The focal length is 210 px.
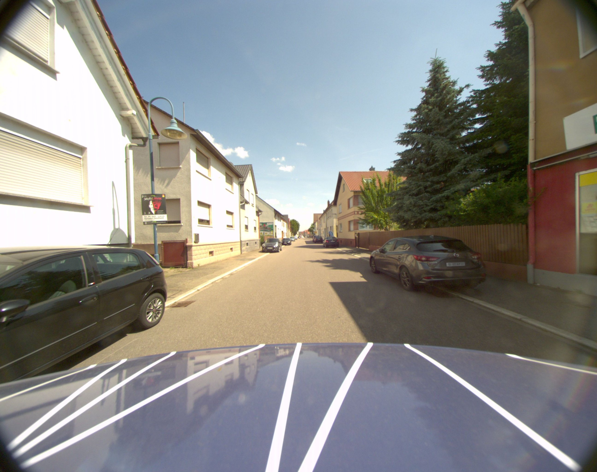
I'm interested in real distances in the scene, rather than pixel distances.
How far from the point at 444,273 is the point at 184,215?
10.8 m

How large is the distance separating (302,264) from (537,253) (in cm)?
896

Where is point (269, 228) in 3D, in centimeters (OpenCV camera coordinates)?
(-625, -204, 4324)

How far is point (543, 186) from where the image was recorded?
532 cm

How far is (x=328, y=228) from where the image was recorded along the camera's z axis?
47352 millimetres

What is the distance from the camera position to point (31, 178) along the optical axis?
4.37 m

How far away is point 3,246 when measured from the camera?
3861mm

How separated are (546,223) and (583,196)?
0.83 meters

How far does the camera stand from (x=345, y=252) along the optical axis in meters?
19.6

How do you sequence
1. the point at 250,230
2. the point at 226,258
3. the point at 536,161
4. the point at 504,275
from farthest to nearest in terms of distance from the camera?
the point at 250,230
the point at 226,258
the point at 504,275
the point at 536,161

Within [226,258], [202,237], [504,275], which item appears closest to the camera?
[504,275]

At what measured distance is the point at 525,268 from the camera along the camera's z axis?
19.1ft

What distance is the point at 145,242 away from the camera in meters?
10.6

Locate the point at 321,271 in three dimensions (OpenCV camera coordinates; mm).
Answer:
(1002, 1515, 9709)

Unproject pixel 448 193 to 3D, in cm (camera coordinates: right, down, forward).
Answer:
(592, -178, 836)

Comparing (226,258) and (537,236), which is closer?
(537,236)

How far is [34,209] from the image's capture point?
430 centimetres

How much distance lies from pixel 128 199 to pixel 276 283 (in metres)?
5.46

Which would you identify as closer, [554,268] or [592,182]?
[592,182]

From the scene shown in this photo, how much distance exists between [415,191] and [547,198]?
537 cm

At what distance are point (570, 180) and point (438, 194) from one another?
206 inches

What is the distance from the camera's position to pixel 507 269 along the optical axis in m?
6.30
